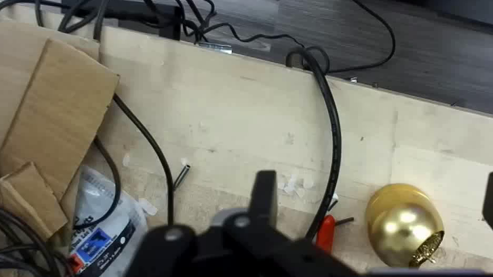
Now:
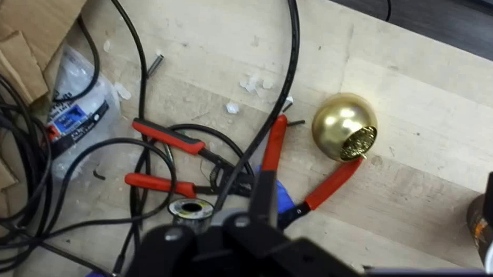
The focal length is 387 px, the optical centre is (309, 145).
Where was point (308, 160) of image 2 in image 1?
[361, 259]
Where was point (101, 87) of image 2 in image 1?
[124, 205]
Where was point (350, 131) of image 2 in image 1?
[417, 240]
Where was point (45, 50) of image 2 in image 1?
[61, 178]
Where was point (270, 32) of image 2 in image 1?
[306, 128]
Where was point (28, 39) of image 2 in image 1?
[41, 169]
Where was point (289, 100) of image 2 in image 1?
[334, 198]
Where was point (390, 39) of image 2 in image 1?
[441, 121]
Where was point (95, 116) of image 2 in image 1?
[121, 239]
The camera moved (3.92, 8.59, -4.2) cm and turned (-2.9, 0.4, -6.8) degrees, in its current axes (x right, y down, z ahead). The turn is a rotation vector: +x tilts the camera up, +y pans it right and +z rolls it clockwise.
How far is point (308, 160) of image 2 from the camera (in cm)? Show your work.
Same point in image 1: (361, 259)
Lens distortion: small
With the camera's turn undone = (361, 259) rotated by (2.9, -0.4, 6.8) degrees = (345, 243)
Shift in y = 243 - 160 = 83 px
Pixels from centre = 243 - 145 = 98 px
Depth = (focal length × move down - pixels from centre × move ahead) / shift = (387 × 8.59 - 98 × (-4.2)) / 83 = (3324.33 - (-411.6)) / 83 = 3735.93 / 83 = 45.0 cm
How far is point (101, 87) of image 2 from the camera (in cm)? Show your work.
Same point in image 1: (124, 205)
Lens distortion: small
With the camera's turn undone = (124, 205) rotated by (2.9, -0.4, 6.8) degrees = (117, 163)
Shift in y = 163 - 87 = 76 px
Pixels from centre = 163 - 145 = 18 px
Depth = (focal length × move down - pixels from centre × move ahead) / shift = (387 × 8.59 - 18 × (-4.2)) / 76 = (3324.33 - (-75.6)) / 76 = 3399.93 / 76 = 44.7 cm
